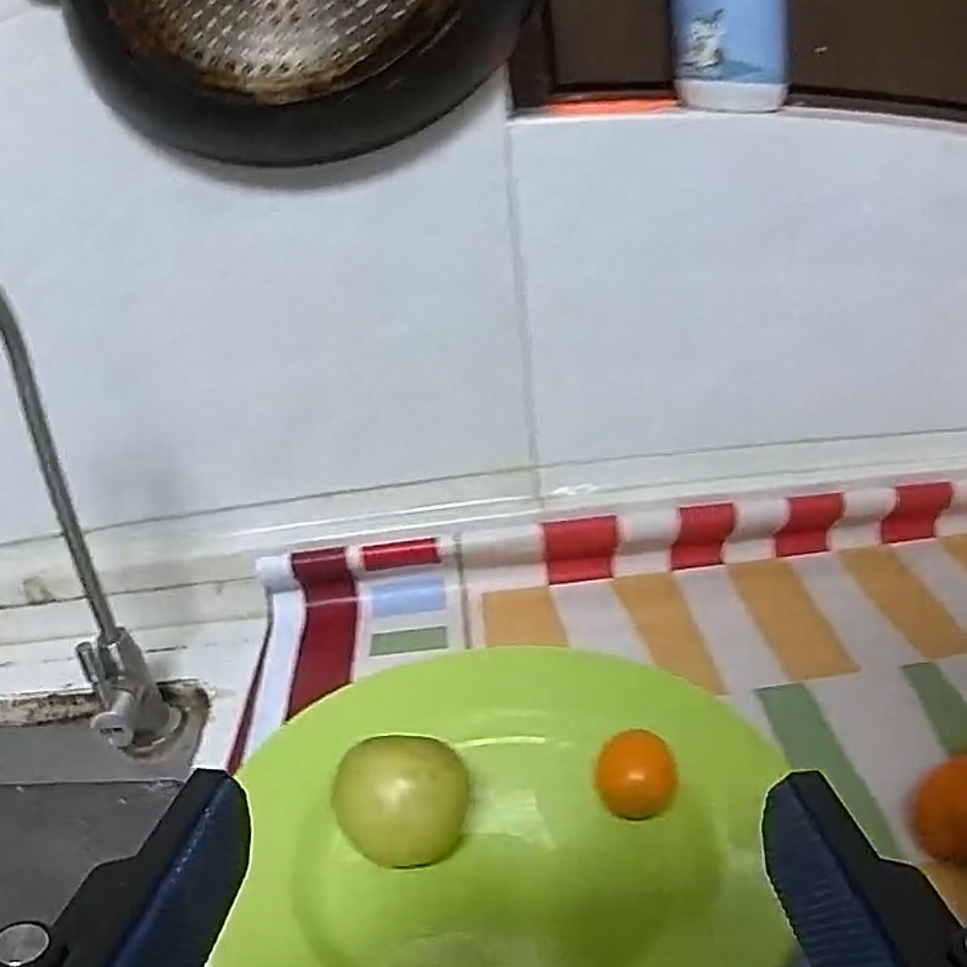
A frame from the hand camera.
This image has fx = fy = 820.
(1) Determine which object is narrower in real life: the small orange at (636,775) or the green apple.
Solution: the small orange
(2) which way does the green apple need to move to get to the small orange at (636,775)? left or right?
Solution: right
